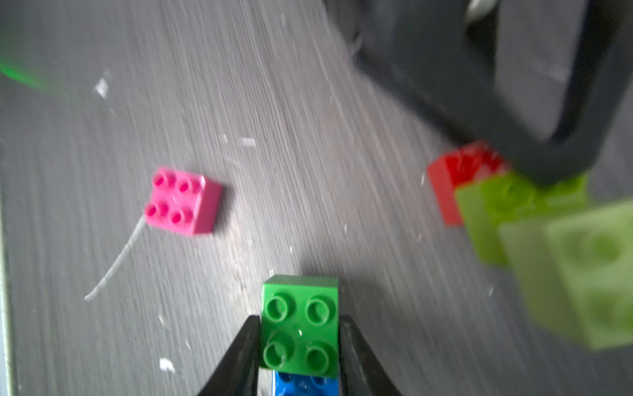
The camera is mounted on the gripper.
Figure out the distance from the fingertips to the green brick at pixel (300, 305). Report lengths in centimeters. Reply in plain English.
The straight-line distance between the gripper tips and the green brick at pixel (300, 305) is 1.4 cm.
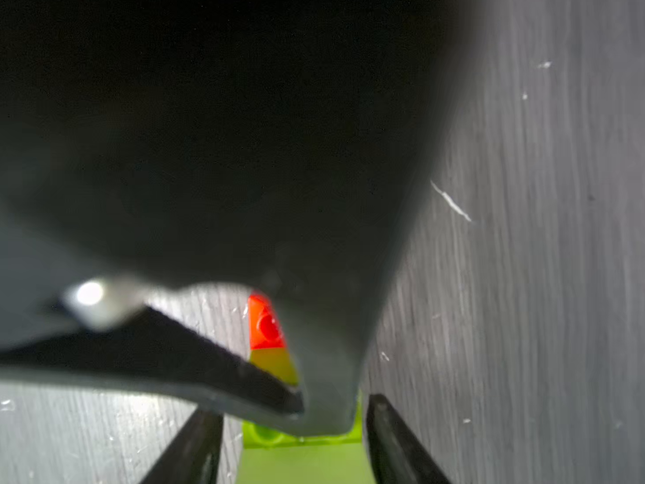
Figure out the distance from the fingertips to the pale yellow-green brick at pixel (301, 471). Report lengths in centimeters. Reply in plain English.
The straight-line distance between the gripper tips and the pale yellow-green brick at pixel (301, 471) is 2.8 cm.
